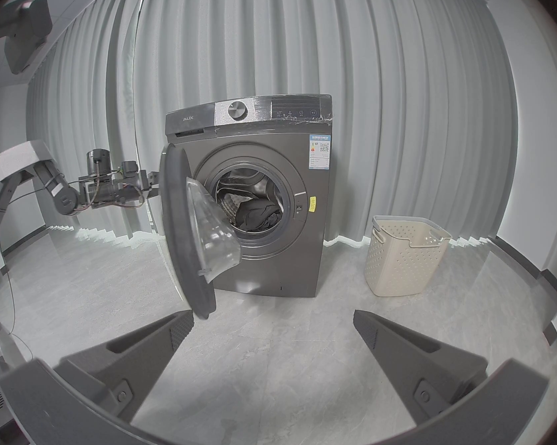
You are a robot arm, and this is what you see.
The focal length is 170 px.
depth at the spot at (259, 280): 76.1 cm
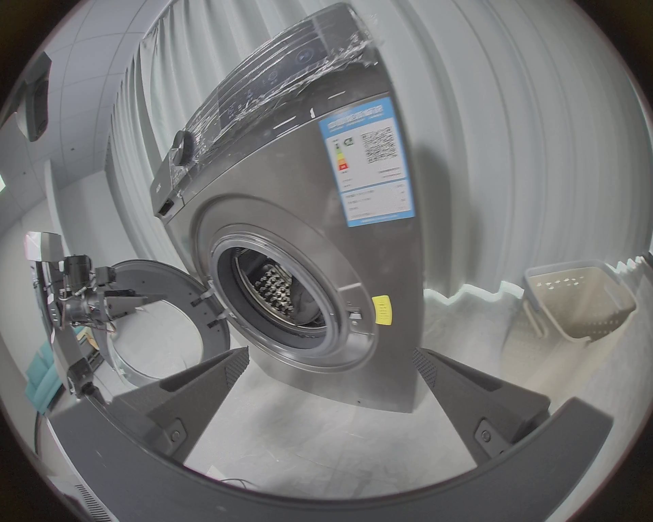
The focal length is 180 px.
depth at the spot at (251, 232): 25.9 cm
